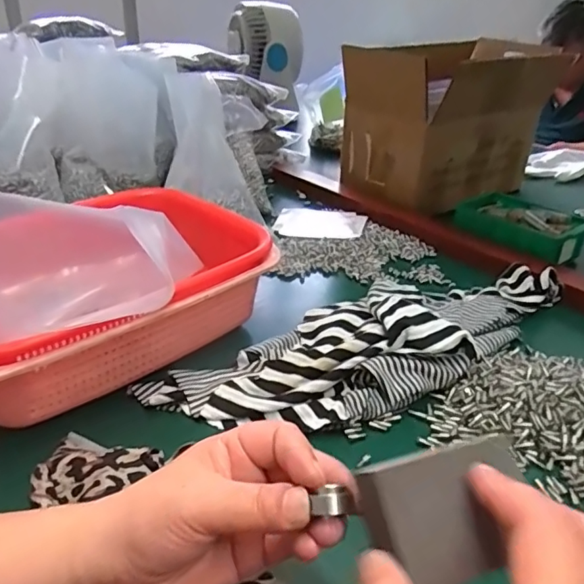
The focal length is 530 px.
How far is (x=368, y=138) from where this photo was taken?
792 mm

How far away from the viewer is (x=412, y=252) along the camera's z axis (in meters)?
0.68

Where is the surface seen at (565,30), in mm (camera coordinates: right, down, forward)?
(813, -779, 1583)

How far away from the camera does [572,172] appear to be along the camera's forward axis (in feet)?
3.18

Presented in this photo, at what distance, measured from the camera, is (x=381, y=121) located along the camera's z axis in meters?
0.77

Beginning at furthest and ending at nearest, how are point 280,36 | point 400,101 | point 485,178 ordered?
point 280,36 > point 485,178 > point 400,101

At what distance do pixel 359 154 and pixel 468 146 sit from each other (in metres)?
0.16

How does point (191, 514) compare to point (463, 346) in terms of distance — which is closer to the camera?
point (191, 514)

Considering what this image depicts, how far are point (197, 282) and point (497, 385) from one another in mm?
252

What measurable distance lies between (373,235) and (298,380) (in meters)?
0.34

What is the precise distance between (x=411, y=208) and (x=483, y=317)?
11.24 inches

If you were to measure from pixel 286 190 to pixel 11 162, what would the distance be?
0.42 m

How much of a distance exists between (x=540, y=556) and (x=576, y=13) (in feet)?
5.95

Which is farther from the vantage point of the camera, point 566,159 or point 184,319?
point 566,159

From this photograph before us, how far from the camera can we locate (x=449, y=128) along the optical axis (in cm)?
72.1

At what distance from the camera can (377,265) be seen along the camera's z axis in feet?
2.10

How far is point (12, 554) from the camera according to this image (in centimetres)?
23.6

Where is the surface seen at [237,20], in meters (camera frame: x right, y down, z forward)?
(-0.122, -0.611, 1.198)

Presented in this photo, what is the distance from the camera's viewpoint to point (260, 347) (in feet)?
1.53

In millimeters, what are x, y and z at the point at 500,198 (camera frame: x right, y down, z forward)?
(292, -131, 746)

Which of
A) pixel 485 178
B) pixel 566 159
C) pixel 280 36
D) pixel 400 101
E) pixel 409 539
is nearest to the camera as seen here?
pixel 409 539

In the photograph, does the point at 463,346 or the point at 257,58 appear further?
the point at 257,58

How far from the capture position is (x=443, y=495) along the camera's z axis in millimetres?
216
